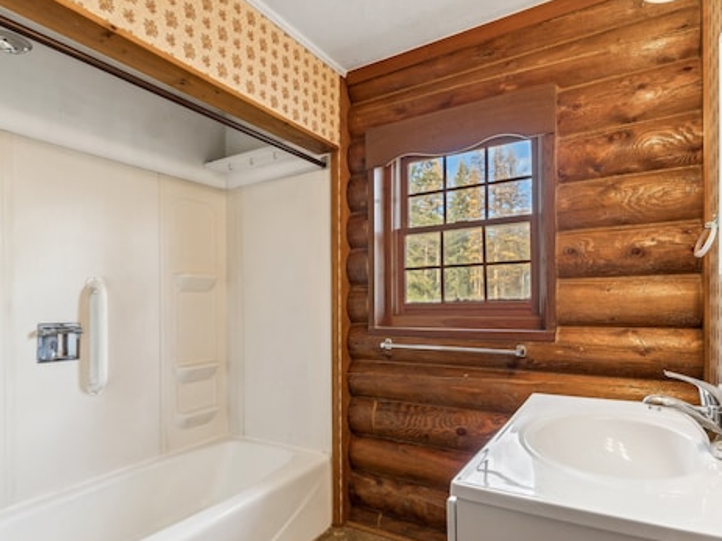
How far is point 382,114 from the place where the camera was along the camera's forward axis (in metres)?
2.32

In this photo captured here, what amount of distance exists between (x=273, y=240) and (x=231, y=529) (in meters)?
1.49

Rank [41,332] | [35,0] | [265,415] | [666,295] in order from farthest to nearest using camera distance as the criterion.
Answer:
[265,415] > [41,332] > [666,295] > [35,0]

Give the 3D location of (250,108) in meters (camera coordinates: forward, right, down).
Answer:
(1.88, -0.47, -0.69)

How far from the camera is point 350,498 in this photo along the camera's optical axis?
2293 mm

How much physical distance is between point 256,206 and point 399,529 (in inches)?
77.1

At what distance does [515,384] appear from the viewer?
1.87 metres

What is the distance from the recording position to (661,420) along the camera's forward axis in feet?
4.03

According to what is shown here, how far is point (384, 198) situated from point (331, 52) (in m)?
0.78

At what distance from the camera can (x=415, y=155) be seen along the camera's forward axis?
2.18 m

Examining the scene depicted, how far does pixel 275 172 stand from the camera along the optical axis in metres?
2.54

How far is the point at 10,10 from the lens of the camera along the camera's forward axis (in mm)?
1248

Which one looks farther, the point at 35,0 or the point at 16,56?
the point at 16,56

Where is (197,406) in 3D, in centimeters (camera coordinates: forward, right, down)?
(256, -99, 82)

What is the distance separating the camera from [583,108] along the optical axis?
1.82m

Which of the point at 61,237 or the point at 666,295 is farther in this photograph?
the point at 61,237

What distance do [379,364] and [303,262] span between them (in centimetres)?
70

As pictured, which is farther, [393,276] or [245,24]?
[393,276]

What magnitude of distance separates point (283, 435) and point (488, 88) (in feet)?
6.92

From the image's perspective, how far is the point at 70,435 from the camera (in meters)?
2.01

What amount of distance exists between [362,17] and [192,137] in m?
1.25

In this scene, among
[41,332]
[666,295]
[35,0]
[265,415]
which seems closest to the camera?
[35,0]

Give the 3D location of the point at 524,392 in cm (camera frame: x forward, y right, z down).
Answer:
(185, 71, 53)
